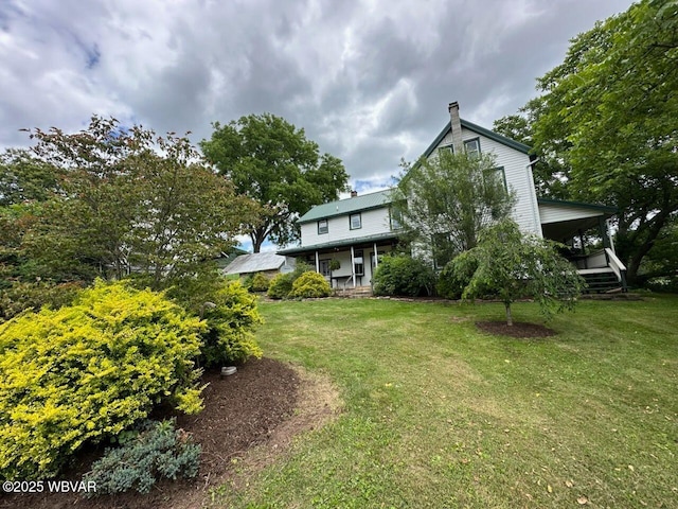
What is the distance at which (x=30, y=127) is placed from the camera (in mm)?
3770

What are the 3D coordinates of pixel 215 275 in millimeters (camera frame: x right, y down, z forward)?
(-2077, 348, 4523)

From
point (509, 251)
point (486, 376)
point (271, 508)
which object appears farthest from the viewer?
point (509, 251)

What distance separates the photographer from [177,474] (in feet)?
7.57

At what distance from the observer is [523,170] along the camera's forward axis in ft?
42.0

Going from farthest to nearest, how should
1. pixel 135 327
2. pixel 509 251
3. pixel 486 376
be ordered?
pixel 509 251
pixel 486 376
pixel 135 327

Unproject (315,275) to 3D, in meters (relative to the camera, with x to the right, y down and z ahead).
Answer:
(-1.32, 1.15, 14.93)

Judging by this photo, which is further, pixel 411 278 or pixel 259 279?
pixel 259 279

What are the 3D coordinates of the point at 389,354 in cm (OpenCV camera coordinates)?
(99, 197, 529)

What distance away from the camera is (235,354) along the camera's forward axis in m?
4.22

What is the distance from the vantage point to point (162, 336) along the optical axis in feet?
9.19

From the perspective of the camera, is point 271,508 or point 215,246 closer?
point 271,508

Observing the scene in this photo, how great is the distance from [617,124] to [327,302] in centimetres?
1039

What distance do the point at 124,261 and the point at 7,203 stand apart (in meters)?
22.0

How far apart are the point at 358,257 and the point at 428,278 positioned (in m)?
6.11

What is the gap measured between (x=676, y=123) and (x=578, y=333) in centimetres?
487

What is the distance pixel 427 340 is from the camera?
607 cm

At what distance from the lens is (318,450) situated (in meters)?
2.68

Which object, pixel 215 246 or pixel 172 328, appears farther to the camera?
pixel 215 246

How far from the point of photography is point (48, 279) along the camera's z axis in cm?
438

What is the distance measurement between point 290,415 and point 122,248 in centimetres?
359

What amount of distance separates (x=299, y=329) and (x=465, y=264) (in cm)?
476

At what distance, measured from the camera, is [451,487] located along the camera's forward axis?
2.21m
